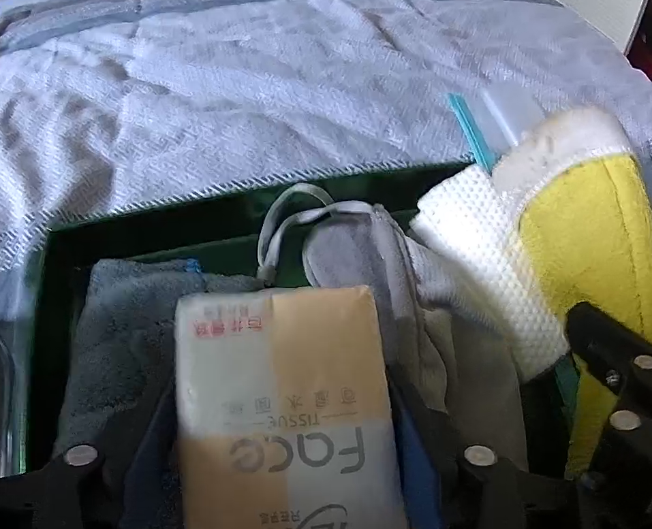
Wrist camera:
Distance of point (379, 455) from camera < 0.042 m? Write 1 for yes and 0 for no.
0
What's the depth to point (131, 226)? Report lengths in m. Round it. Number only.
0.19
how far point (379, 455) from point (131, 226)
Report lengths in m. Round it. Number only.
0.16
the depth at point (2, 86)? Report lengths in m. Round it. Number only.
0.30
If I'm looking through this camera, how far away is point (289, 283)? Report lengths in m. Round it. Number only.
0.20
